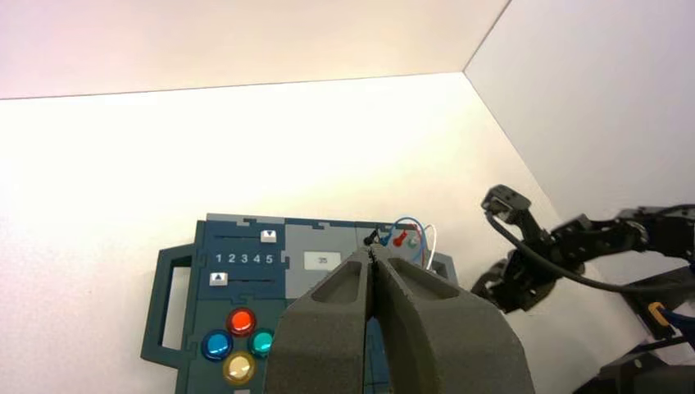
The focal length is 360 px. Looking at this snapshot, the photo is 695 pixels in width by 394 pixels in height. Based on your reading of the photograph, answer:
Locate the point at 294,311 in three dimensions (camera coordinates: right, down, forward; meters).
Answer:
(-0.012, 0.026, 0.082)

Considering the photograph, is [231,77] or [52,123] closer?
[52,123]

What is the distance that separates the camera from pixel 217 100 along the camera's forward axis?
2.153 ft

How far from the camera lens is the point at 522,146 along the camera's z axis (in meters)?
0.83

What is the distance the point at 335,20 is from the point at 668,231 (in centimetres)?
57.5

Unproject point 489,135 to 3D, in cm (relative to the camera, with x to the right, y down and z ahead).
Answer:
(33.9, -14.8, 83.9)

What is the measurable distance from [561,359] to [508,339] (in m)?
0.67

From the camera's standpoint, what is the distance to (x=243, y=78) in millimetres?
675

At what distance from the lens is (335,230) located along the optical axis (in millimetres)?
501

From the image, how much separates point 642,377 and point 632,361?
0.04 meters

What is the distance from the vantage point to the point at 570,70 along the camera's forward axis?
696 millimetres

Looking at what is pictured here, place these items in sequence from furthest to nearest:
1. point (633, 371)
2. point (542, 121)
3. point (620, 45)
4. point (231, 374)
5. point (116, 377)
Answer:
point (542, 121)
point (620, 45)
point (633, 371)
point (116, 377)
point (231, 374)

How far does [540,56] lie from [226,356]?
2.629ft

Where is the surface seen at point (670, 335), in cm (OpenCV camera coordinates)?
(62.5, 26.5, 68.0)

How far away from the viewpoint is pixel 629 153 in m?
0.64

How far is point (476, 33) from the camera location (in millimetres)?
826

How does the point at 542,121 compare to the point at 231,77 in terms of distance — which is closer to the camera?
the point at 231,77

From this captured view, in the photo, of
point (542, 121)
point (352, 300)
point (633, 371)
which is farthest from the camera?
point (542, 121)

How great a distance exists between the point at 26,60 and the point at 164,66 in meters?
0.18

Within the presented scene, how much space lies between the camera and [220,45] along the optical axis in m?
0.60

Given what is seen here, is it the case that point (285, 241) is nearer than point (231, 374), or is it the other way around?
point (231, 374)

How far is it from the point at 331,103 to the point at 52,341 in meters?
0.58

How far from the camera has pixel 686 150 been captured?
0.57m
